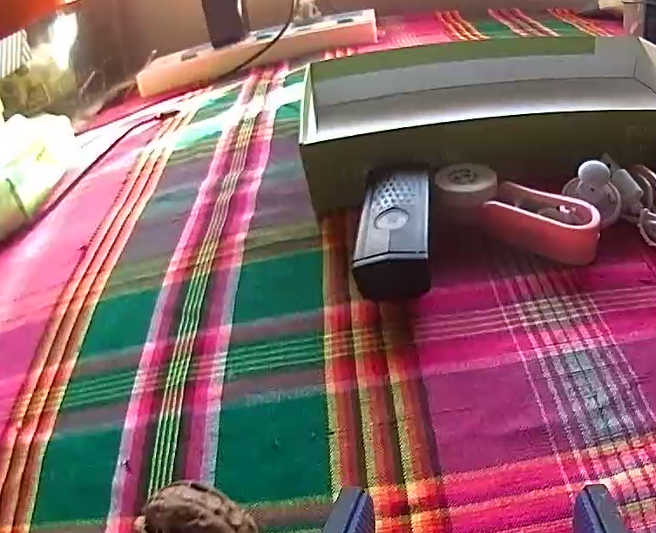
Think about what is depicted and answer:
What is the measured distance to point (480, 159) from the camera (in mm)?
236

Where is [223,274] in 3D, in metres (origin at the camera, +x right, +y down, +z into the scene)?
(-0.046, 0.003, 0.234)

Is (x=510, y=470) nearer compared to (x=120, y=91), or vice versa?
(x=510, y=470)

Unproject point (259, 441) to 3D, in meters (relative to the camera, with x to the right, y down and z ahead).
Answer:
(-0.023, 0.052, 0.159)

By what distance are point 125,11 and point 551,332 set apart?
2.408 feet

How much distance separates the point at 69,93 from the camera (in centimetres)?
58.7

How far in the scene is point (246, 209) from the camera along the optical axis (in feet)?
0.902

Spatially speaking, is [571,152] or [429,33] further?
[429,33]

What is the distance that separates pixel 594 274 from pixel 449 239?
0.061 meters

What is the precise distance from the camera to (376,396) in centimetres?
16.2

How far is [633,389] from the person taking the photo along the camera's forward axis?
0.461ft

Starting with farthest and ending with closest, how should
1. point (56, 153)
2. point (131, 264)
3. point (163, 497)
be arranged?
point (56, 153)
point (131, 264)
point (163, 497)

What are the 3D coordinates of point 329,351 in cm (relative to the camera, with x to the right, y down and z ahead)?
(0.0, 2.9, 18.3)

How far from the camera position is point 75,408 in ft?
0.630

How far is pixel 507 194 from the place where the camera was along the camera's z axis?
213 millimetres

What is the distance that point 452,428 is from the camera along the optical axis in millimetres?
146

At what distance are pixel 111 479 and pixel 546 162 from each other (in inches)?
8.84

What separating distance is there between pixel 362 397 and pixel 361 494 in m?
0.056

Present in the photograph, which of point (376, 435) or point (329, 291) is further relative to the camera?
point (329, 291)

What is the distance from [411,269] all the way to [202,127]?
272 millimetres

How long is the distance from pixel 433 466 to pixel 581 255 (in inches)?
4.06

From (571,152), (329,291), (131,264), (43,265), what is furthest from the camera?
(43,265)

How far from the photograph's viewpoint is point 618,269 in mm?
184
